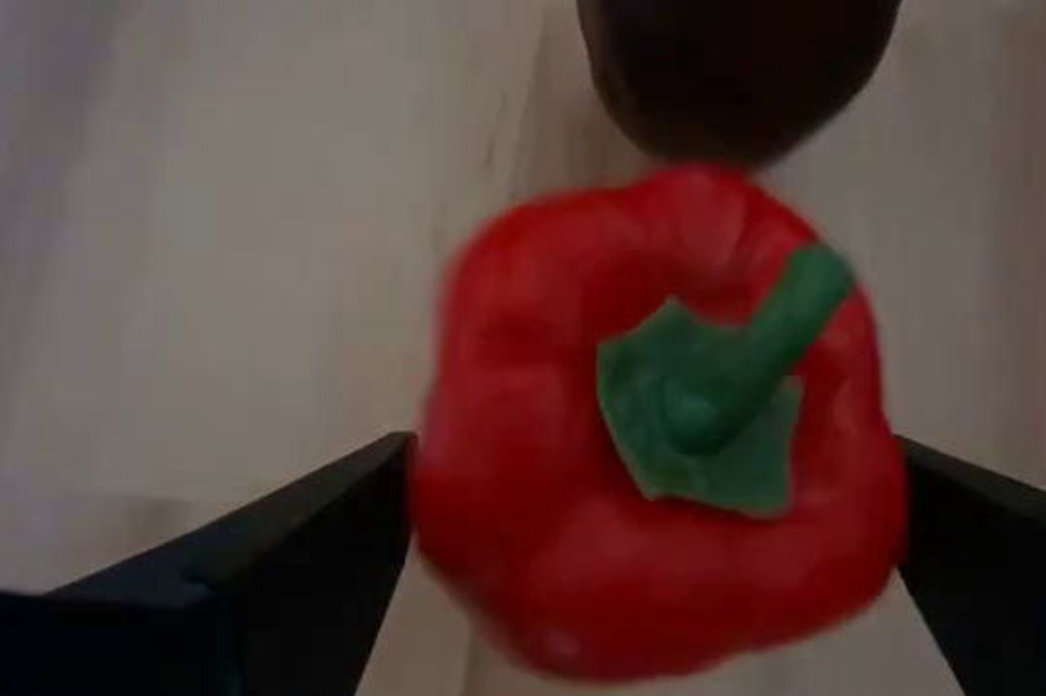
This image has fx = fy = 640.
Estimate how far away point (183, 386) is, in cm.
14.9
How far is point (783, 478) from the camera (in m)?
0.080
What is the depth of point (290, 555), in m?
0.069
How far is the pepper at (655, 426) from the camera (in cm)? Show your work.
Physical size ≈ 6.5 cm
Edge pixels: (409, 477), (879, 380)
Size in pixels = √((879 − 409)² + (477 − 380)²) = 480 px
Depth = focal length × physical size / size in pixels = 640 × 6.5 / 480 = 8.7 cm
